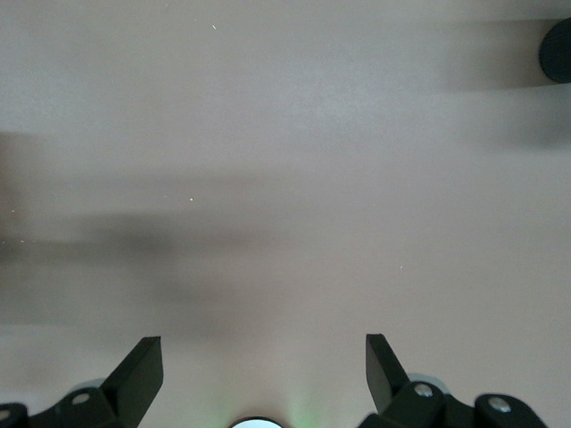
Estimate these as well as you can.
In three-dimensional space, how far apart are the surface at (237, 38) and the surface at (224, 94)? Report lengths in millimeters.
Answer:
~87 mm
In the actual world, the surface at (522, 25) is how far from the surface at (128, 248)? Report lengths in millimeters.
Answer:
~737 mm
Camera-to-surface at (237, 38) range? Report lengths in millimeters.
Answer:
~531 mm
